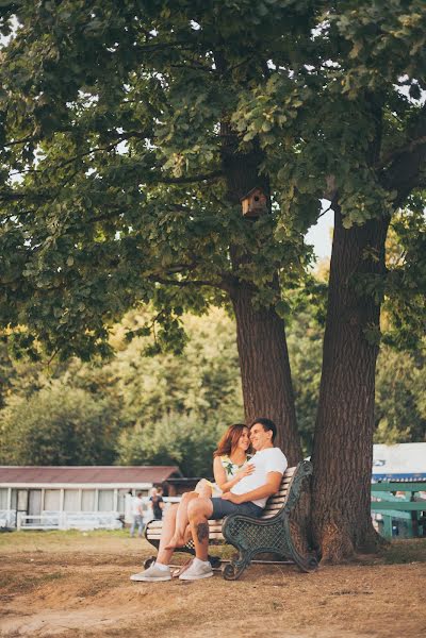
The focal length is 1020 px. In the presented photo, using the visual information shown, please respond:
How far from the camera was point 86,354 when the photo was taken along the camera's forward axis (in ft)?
53.4

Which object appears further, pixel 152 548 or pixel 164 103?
pixel 152 548

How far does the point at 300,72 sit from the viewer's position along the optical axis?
443 inches

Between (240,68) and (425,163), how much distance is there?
100 inches

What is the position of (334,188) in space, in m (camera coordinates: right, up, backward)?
(1.32, 1.41, -11.03)

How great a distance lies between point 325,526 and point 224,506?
2.69 meters

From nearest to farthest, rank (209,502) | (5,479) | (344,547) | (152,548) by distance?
(209,502), (344,547), (152,548), (5,479)

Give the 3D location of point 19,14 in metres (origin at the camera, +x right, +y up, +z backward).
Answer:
(-2.30, 3.64, -12.17)

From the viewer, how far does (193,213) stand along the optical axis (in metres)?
12.4

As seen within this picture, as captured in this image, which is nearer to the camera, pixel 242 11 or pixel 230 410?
pixel 242 11

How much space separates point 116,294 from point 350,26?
420cm

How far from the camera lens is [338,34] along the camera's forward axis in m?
10.5

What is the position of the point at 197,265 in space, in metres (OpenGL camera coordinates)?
(-0.21, 0.74, -14.00)

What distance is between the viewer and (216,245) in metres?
13.0

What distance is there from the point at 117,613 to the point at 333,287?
19.1 feet

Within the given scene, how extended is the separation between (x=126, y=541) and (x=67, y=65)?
1590 centimetres

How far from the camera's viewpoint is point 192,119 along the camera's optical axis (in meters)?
11.3

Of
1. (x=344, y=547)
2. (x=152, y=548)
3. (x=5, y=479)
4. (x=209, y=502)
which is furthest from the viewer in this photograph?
(x=5, y=479)

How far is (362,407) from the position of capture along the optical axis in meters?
12.8

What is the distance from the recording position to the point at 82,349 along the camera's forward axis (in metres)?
16.3

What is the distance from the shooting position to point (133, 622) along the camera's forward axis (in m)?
7.99

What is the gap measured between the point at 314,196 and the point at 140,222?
89.6 inches
